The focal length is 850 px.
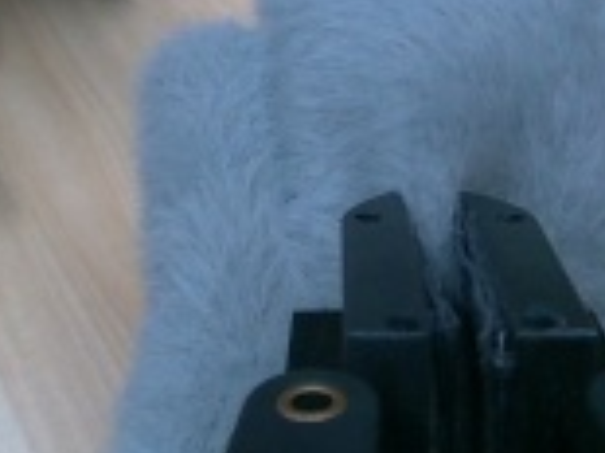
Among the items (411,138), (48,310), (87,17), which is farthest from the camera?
(87,17)

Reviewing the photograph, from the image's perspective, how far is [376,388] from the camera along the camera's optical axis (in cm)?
7.8

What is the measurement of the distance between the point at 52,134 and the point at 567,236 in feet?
0.57

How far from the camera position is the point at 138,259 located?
0.764 feet

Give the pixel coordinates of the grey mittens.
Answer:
(454,64)

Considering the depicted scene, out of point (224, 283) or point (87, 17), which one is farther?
point (87, 17)

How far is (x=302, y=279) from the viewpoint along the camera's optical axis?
0.455ft

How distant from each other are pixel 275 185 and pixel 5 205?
0.12 m

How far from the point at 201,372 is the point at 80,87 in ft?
0.55

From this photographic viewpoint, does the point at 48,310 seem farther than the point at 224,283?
Yes

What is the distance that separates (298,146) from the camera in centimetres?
15.2

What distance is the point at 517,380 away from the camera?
7.6 centimetres

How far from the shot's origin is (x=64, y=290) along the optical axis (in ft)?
0.76

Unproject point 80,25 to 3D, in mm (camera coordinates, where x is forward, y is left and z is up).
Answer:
(291, 75, 68)

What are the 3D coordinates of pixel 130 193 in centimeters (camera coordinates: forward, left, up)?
(24.6, 4.9, 1.0)

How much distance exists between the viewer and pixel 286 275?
141 millimetres

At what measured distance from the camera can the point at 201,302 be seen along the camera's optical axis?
0.457 feet
